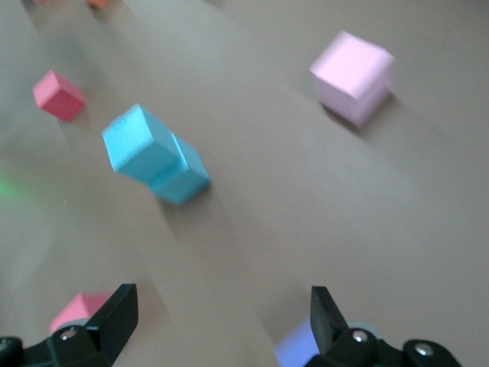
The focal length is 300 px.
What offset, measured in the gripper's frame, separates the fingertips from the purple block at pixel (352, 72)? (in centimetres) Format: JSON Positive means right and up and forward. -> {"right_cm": 13.0, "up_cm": 16.4, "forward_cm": 17.9}
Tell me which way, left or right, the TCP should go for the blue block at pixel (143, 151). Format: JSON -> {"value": "left"}
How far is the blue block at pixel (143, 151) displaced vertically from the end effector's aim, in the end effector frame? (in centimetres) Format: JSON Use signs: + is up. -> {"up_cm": 7.8}
